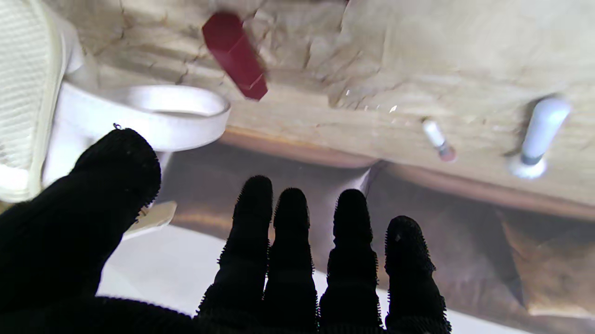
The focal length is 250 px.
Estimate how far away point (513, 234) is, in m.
0.405
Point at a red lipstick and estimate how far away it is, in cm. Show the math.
Location: (234, 54)
Edge pixels: (219, 65), (254, 48)
Apparent span = sqrt((254 - 219)**2 + (65 - 48)**2) = 39 px
Real span ~ 2.4 cm
Depth = focal length * real span / apparent span = 250 * 2.4 / 39 = 15.4 cm
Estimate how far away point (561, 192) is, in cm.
36.3
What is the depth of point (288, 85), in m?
0.215
